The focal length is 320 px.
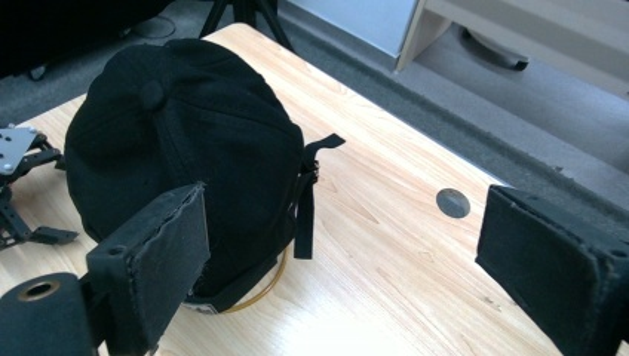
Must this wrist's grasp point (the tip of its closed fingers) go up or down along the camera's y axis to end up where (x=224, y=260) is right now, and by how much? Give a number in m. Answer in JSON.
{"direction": "down", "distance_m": 0.042}

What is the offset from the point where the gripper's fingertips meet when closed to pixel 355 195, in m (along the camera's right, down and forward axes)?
(0.051, 0.015, 0.344)

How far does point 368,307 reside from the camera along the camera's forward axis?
371 millimetres

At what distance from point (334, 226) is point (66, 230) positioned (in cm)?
31.9

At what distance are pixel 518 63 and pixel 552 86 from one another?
0.686 feet

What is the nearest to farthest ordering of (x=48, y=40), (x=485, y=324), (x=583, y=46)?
(x=485, y=324)
(x=583, y=46)
(x=48, y=40)

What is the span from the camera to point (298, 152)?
0.752 ft

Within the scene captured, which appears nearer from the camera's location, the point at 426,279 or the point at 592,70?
the point at 426,279

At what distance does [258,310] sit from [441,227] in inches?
10.34

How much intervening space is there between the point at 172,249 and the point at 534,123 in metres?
1.787

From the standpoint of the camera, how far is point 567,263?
0.215 feet

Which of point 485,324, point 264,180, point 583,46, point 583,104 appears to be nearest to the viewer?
point 264,180

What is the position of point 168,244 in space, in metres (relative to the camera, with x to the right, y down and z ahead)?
(-0.033, 0.015, 0.073)

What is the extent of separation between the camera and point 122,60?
19.5 cm

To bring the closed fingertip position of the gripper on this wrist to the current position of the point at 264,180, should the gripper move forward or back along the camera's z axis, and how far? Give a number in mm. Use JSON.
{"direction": "forward", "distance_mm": 95}

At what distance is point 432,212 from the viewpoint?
45.2 cm

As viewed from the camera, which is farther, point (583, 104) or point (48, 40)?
point (583, 104)

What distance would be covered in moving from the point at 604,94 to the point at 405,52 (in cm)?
109.5

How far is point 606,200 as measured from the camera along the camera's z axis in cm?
126.7

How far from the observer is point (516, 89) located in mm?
1616

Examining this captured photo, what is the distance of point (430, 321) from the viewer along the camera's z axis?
1.212 feet

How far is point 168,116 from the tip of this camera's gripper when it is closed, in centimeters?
11.5

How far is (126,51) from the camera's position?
199mm

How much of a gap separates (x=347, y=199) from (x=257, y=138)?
26.8cm

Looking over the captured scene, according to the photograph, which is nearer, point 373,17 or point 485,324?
point 485,324

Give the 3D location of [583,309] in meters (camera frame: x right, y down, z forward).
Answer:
(0.053, 0.026, 0.063)

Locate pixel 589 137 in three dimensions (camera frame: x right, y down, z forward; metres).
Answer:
(1.272, -0.192, 1.468)
